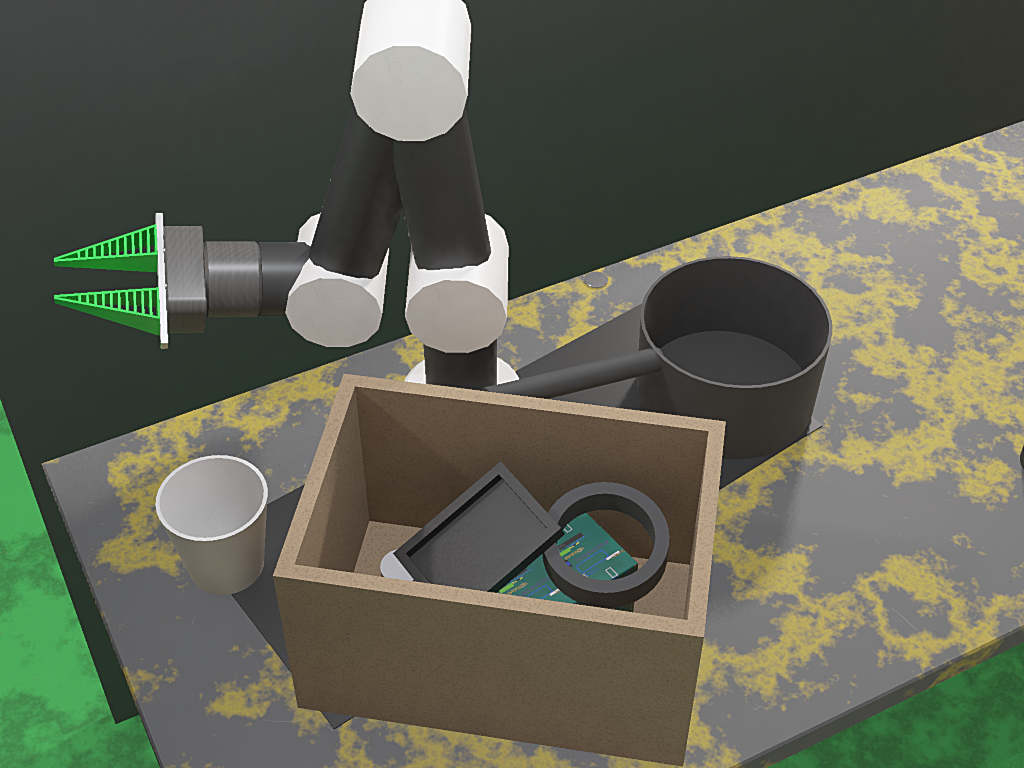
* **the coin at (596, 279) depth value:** 1.52 meters
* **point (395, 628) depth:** 1.07 meters
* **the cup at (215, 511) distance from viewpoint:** 1.27 meters
